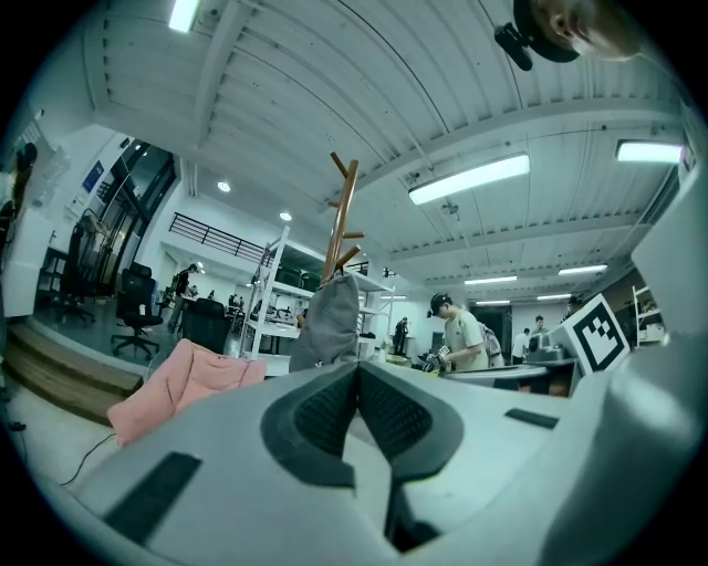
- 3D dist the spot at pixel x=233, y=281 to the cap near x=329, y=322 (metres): 7.67
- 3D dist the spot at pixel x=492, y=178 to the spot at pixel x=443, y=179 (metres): 0.45
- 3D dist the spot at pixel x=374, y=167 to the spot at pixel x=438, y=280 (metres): 3.68
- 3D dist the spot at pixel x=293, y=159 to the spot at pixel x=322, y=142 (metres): 0.42
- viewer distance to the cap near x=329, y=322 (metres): 0.29
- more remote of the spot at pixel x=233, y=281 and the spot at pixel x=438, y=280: spot at pixel x=233, y=281
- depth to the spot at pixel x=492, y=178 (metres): 1.04
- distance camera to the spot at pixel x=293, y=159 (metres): 1.55
